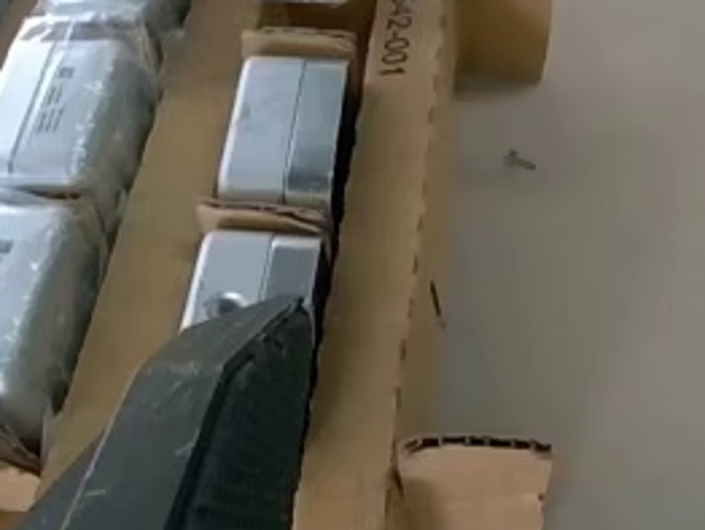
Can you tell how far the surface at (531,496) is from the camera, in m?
roughly 0.181 m
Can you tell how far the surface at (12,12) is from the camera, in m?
roughly 0.257 m
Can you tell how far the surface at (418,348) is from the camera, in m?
roughly 0.202 m
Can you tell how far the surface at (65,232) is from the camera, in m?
roughly 0.200 m
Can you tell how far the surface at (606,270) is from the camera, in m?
roughly 0.240 m
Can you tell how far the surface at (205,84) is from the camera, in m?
roughly 0.235 m
